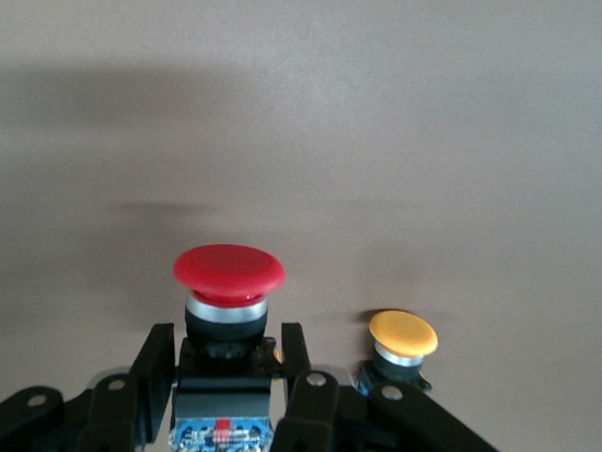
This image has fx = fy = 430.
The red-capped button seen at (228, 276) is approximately 3.6 cm in width.
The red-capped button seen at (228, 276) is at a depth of 13.4 cm.
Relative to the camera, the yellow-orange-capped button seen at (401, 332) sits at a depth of 24.5 cm.
